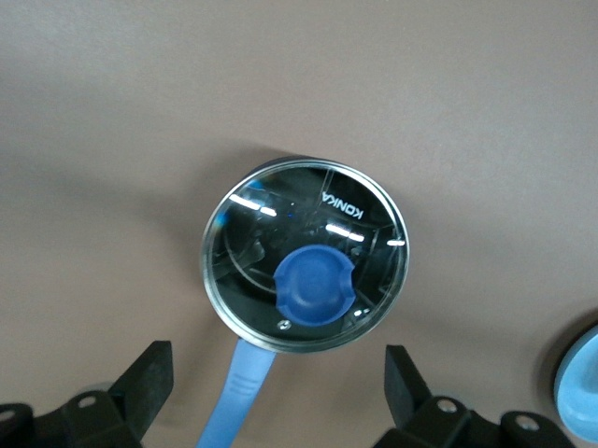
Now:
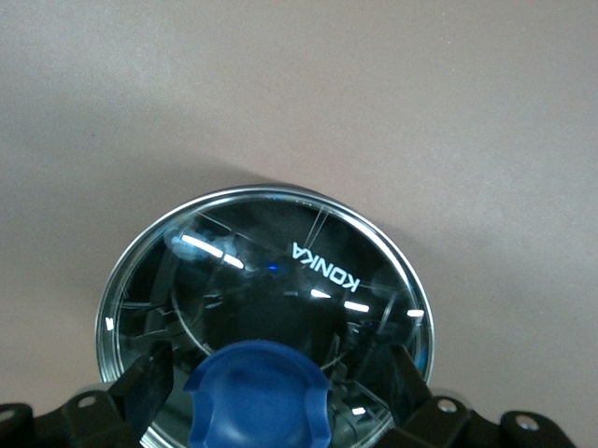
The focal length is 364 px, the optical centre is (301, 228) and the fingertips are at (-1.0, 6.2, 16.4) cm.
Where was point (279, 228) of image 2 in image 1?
[299, 186]
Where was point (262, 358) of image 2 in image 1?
[315, 255]
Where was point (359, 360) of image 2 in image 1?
[358, 275]
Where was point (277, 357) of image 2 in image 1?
[324, 253]
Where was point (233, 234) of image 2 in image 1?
[267, 193]
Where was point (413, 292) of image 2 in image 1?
[395, 220]
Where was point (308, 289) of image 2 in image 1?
[324, 226]
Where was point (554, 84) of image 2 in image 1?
[482, 73]
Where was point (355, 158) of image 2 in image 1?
[348, 134]
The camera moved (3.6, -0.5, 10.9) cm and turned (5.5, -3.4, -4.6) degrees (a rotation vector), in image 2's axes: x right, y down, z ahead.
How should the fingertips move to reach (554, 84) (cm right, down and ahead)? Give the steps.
Same point in image 1: (482, 73)
Lens distortion: small
With the camera's turn undone = (482, 73) rotated by (-5.5, 3.4, 4.6) degrees = (514, 124)
Disparity in x = 514 - 554 = -40 px
Pixels from centre = 514 - 301 = 213 px
Depth = (focal length × move right - pixels from centre × move ahead) / disparity = (364 × 3.6 - 213 × 10.9) / (-40) = (1310.4 - 2321.7) / (-40) = -1011.3 / (-40) = 25.3 cm
Right of the camera ≈ 17.8 cm
Down from the camera ≈ -10.1 cm
From the fingertips = (right, down, depth) - fingertips = (17.8, -10.1, 25.3) - (-1.0, 6.2, 16.4) = (18.8, -16.3, 8.9) cm
Between the fingers? no
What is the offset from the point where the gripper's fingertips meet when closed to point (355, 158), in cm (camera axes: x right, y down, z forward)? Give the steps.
Same point in image 1: (348, 134)
Lens distortion: small
With the camera's turn undone = (348, 134) rotated by (-5.5, 3.4, 4.6) degrees = (375, 175)
Disparity in x = 375 - 355 = 20 px
Pixels from centre = 375 - 301 = 74 px
Depth = (focal length × move right - pixels from centre × move ahead) / disparity = (364 × 3.6 - 74 × 10.9) / 20 = (1310.4 - 806.6) / 20 = 503.8 / 20 = 25.2 cm
Right of the camera = (x - centre x) × depth / focal length = (355 - 301) × 25.2 / 364 = 3.7 cm
Down from the camera = (y - centre y) × depth / focal length = (158 - 228) × 25.2 / 364 = -4.8 cm
From the fingertips = (right, down, depth) - fingertips = (3.7, -4.8, 25.2) - (-1.0, 6.2, 16.4) = (4.7, -11.0, 8.8) cm
Between the fingers? no
